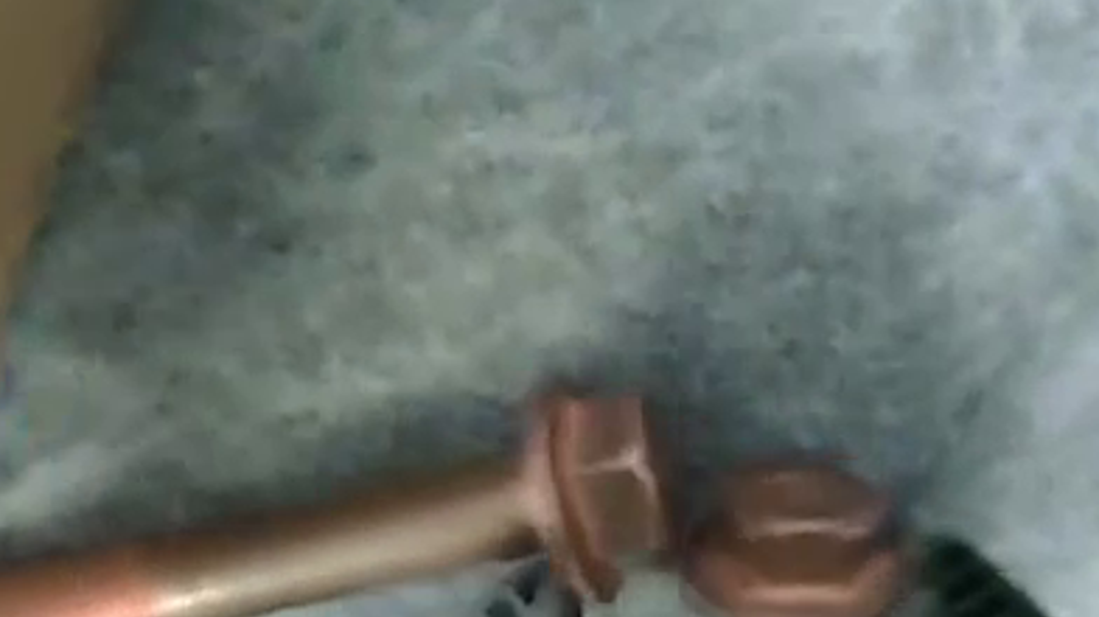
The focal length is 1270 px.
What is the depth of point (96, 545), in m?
0.131
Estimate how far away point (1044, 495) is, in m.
0.129
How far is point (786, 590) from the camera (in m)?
0.116
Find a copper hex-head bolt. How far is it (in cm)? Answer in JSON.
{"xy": [584, 495], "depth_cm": 11.6}
